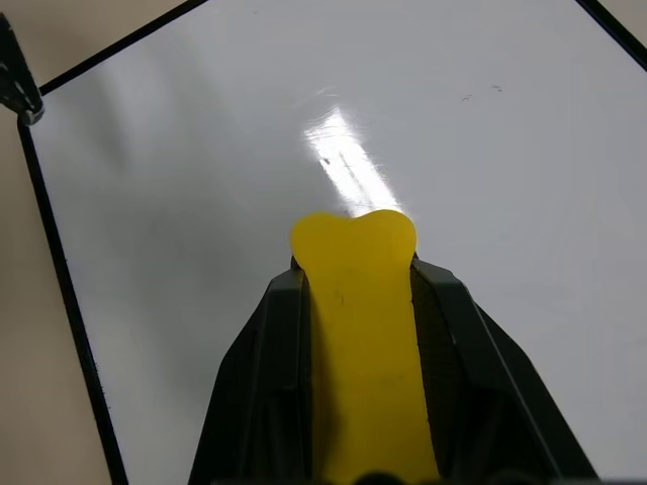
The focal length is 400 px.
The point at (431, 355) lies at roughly 7.8 centimeters from the camera.
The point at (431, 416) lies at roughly 7.6 centimeters from the camera.
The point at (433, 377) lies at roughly 7.6 centimeters from the camera.
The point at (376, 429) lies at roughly 7.8 centimeters from the camera.
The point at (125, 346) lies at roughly 17.1 centimeters from the camera.
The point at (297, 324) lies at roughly 7.3 centimeters from the camera.
